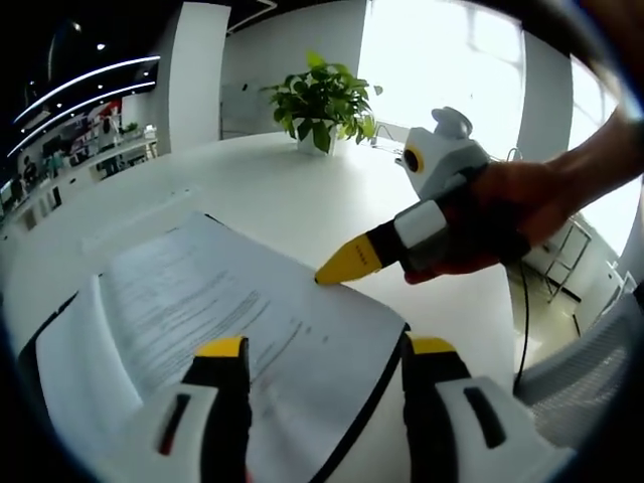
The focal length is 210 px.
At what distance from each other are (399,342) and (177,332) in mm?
183

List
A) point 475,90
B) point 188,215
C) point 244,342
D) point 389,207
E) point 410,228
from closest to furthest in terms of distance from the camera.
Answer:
point 244,342 → point 410,228 → point 188,215 → point 389,207 → point 475,90

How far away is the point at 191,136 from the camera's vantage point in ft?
6.661

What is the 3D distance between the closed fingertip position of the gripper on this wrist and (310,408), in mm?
49

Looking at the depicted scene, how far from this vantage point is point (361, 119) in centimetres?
64.1

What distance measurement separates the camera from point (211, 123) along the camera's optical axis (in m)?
2.189

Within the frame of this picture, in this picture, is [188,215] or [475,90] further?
[475,90]

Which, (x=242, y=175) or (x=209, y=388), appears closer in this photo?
(x=209, y=388)

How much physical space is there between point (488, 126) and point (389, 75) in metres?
1.134

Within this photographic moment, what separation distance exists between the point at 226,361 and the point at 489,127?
7.933ft

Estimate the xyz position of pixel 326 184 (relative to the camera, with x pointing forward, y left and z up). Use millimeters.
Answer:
(440, -4, 121)

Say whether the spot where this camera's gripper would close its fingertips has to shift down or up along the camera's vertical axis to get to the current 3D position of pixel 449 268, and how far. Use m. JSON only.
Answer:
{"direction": "up", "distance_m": 0.037}

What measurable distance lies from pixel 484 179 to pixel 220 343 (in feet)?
0.660

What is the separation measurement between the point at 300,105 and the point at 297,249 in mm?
532

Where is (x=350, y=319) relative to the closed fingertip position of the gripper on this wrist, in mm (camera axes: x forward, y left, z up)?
(48, -17, -5)

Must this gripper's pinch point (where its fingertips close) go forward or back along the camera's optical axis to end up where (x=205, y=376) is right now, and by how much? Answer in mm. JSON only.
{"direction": "back", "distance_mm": 55}

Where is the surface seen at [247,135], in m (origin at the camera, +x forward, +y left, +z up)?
(2.769, 1.174, 1.604)

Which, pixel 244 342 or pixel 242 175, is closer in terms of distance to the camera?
pixel 244 342

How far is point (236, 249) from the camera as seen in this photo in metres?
0.229

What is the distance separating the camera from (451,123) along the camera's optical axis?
140 millimetres

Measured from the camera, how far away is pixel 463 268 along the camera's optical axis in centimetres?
14.8

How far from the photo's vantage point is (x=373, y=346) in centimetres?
14.3

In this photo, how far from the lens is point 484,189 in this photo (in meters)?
0.122

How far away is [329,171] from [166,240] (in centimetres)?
41.6

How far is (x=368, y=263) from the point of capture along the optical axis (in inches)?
5.53

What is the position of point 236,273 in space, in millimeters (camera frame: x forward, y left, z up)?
(196, 87, -31)

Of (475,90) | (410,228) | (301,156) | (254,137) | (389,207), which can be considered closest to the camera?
(410,228)
